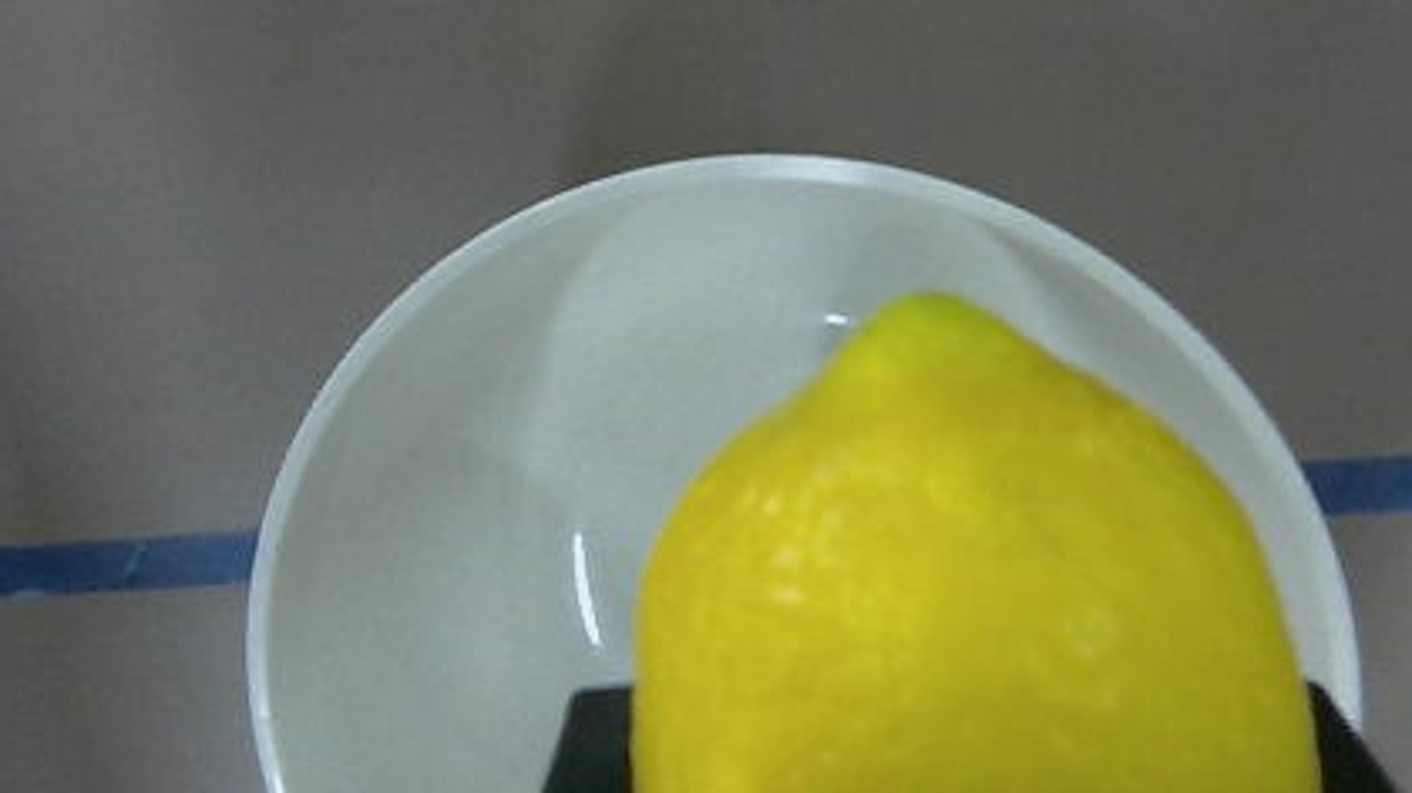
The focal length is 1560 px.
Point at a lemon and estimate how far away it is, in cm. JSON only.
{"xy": [976, 754], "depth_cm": 13.0}
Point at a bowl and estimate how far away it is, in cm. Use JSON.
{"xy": [492, 455], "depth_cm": 26.0}
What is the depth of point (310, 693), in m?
0.228
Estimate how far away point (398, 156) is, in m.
0.279
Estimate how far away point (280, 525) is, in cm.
22.1
